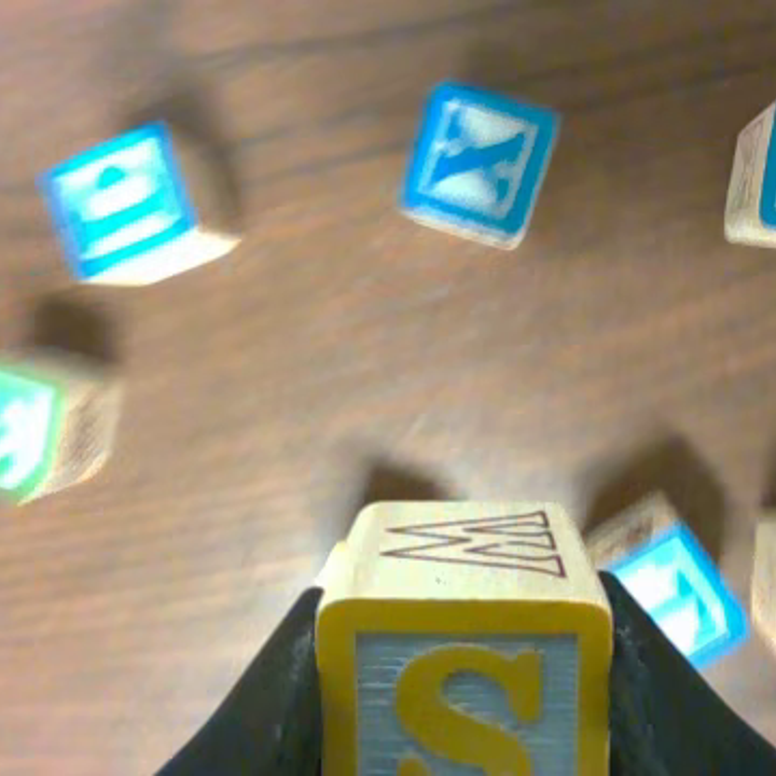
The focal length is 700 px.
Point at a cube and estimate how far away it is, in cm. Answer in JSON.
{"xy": [464, 611], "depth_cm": 7.6}
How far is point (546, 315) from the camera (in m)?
0.20
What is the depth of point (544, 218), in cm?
19.3
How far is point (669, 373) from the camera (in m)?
0.19
